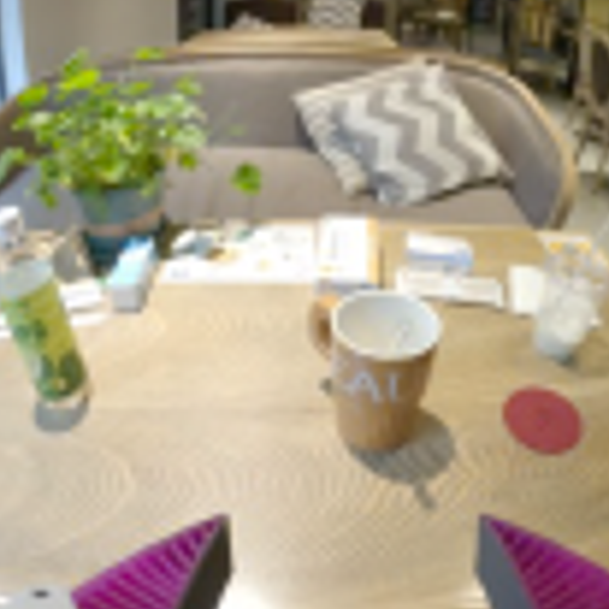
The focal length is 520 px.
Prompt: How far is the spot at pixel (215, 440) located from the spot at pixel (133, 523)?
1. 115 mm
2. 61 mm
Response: 1.

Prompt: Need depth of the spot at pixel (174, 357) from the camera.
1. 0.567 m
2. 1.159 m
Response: 1.

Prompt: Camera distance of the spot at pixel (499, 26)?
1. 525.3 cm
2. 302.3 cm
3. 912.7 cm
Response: 1.

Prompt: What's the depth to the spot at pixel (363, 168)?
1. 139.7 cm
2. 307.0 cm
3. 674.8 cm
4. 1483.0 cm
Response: 1.

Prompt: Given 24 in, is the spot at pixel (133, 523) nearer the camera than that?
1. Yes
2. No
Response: 1.

